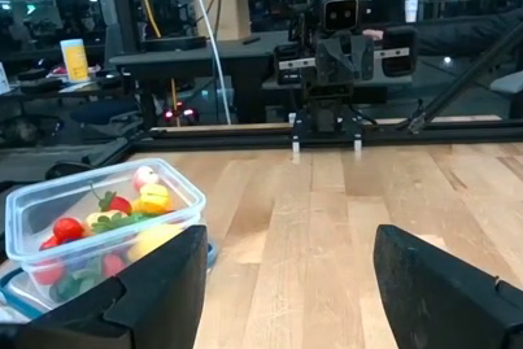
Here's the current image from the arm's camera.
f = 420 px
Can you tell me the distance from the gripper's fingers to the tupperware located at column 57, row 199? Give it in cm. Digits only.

41.7

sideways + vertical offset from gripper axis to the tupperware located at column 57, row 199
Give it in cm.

left: 22.8 / down: 12.8

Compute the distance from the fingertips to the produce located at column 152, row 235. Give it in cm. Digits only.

27.1

